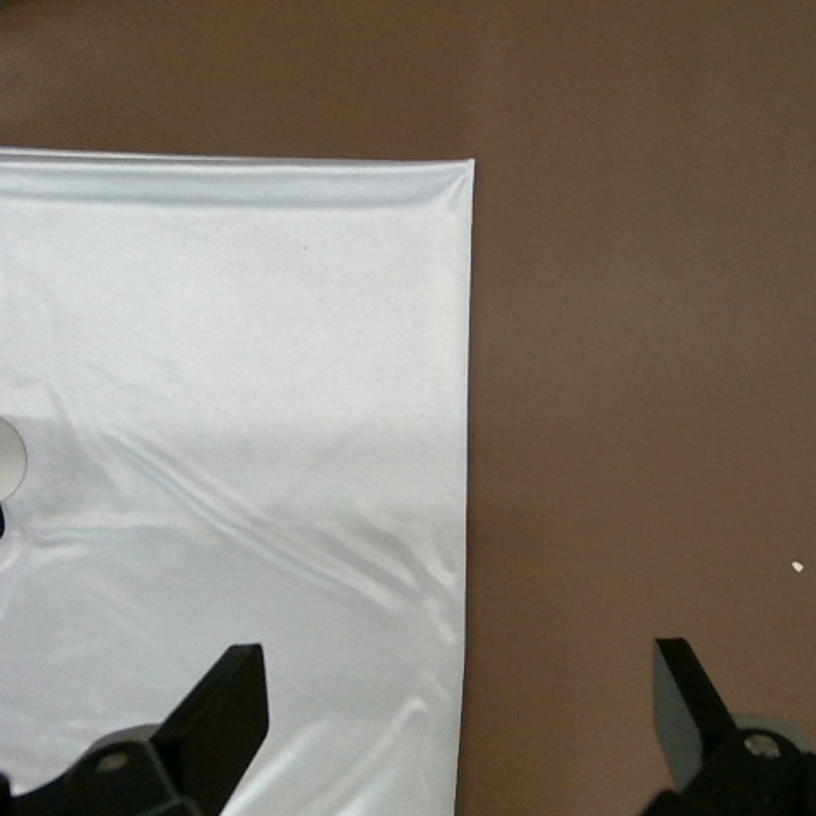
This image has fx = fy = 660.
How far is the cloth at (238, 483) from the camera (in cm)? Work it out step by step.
Actual size ≈ 41.5 cm
Endpoints: (27, 480), (465, 488)
Size in the image = √((465 − 27)² + (488 − 480)²) = 438 px
Distance = focal length × actual size ÷ size in the image = 660 × 41.5 ÷ 438 = 62.5 cm
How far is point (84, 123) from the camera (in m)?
0.589
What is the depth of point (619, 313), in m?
0.585
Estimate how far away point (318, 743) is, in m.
0.617
